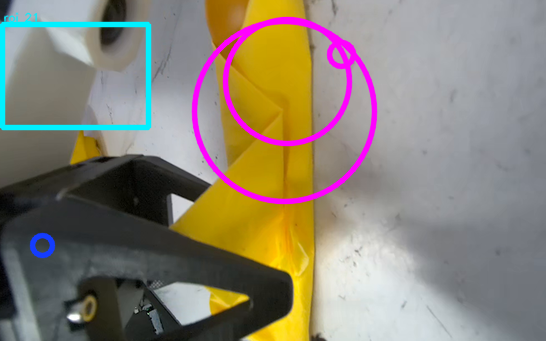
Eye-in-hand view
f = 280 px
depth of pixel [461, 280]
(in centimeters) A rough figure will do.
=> 9 cm
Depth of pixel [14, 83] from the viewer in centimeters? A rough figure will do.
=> 8 cm
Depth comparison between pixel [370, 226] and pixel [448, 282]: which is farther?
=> Pixel [370, 226]
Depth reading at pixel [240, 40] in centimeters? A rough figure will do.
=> 13 cm
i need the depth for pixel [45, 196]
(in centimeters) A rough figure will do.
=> 9 cm
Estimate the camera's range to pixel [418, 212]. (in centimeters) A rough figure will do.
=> 10 cm
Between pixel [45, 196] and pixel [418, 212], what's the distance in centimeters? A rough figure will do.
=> 13 cm
